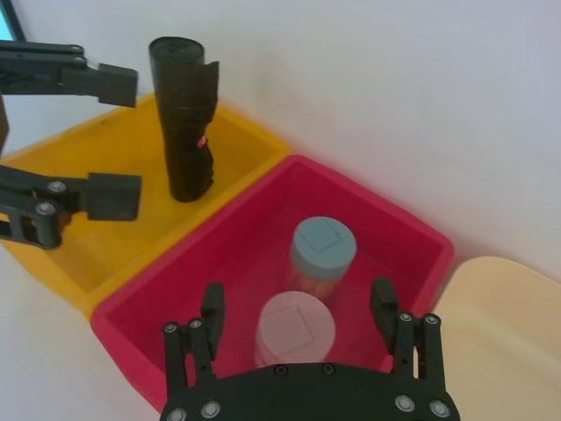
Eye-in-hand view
(1) What distance separates point (277, 144) from the camera? Use a full sentence.
Solution: Point (277, 144) sits 15.5 in from the camera.
(2) What distance separates the pink-lidded jar at (296, 330) from the camera? Use a full sentence.
Solution: The pink-lidded jar at (296, 330) sits 9.1 in from the camera.
(3) What distance separates the slim black roll at (184, 122) from the camera? Use a full sentence.
Solution: The slim black roll at (184, 122) sits 12.3 in from the camera.
(4) What distance separates the blue-lidded jar at (323, 250) from the camera? Use a full sentence.
Solution: The blue-lidded jar at (323, 250) sits 10.6 in from the camera.
